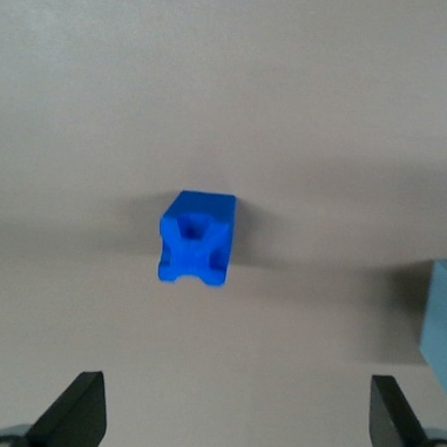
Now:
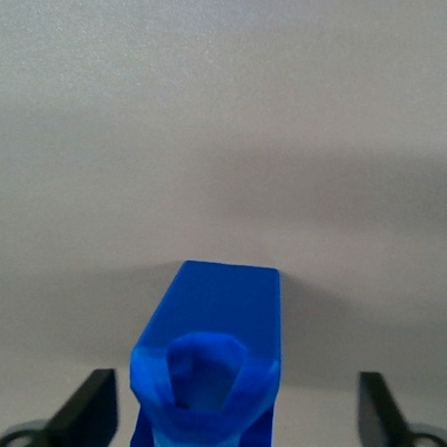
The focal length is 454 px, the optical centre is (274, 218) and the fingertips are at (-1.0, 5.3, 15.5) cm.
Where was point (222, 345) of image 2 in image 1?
[202, 219]
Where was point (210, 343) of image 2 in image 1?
[196, 218]
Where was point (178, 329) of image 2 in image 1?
[180, 211]
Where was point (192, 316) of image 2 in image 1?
[187, 208]
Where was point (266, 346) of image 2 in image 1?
[225, 219]
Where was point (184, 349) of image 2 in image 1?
[184, 220]
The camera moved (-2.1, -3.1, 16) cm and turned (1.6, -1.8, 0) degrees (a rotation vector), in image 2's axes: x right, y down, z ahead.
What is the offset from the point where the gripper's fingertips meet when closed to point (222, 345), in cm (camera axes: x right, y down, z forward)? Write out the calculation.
Same point in image 1: (202, 219)
Lens distortion: small
Without the rotation = (202, 219) rotated by (-1.6, 1.8, 0) degrees = (217, 232)
Shift in y = 232 - 345 = -113 px
Pixels from centre = 232 - 218 = 14 px
Depth = (focal length · move down - pixels from centre · move ahead) / shift = (454 · (-3.1) - 14 · 16) / (-113) = (-1407.4 - 224) / (-113) = -1631.4 / (-113) = 14.4 cm
Right of the camera = (x - centre x) · depth / focal length = (222 - 274) · 14.4 / 454 = -1.6 cm
Down from the camera = (y - centre y) · depth / focal length = (345 - 218) · 14.4 / 454 = 4.0 cm
From the fingertips = (right, down, depth) - fingertips = (-1.6, 4.0, 14.4) - (-1.0, 5.3, 15.5) = (-0.6, -1.3, -1.1) cm
Would the fingertips close on that exact spot? maybe
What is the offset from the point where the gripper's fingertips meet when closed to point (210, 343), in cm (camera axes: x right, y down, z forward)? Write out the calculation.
Same point in image 1: (196, 218)
Lens distortion: small
Without the rotation = (196, 218) rotated by (-1.6, 1.8, 0) degrees = (211, 231)
Shift in y = 231 - 343 = -112 px
Pixels from centre = 231 - 218 = 13 px
Depth = (focal length · move down - pixels from centre · move ahead) / shift = (454 · (-3.1) - 13 · 16) / (-112) = (-1407.4 - 208) / (-112) = -1615.4 / (-112) = 14.4 cm
Right of the camera = (x - centre x) · depth / focal length = (210 - 274) · 14.4 / 454 = -2.0 cm
Down from the camera = (y - centre y) · depth / focal length = (343 - 218) · 14.4 / 454 = 4.0 cm
From the fingertips = (right, down, depth) - fingertips = (-2.0, 4.0, 14.4) - (-1.0, 5.3, 15.5) = (-1.0, -1.3, -1.1) cm
Would the fingertips close on that exact spot? maybe
